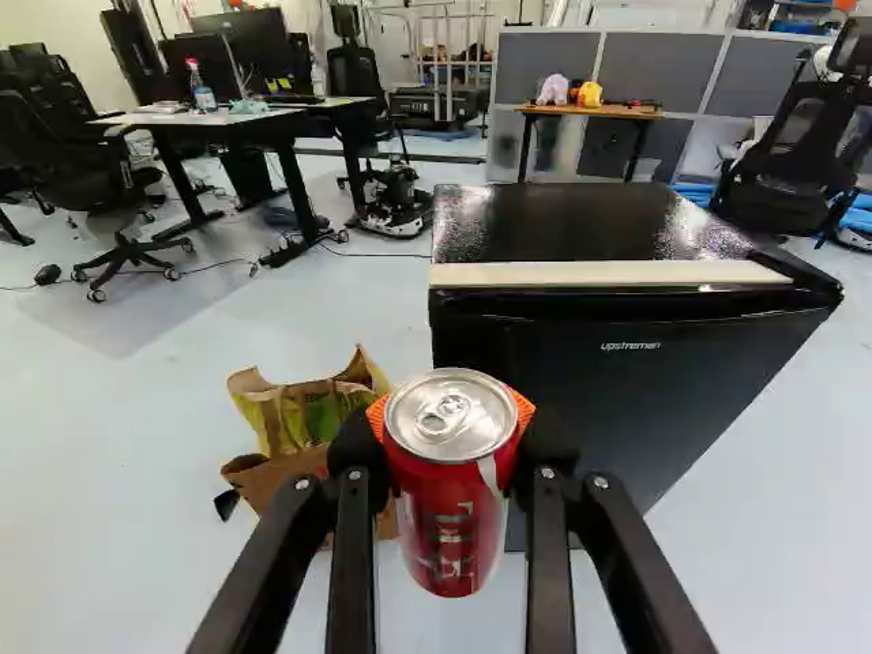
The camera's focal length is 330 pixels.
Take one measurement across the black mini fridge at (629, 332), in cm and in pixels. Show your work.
Real size: about 53.5 cm
Edge pixels: (433, 222), (751, 401)
Size in pixels = sqrt((751 - 433)^2 + (401 - 222)^2) = 365 px
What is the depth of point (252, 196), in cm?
300.4
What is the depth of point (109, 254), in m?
1.96
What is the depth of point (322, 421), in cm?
100.0
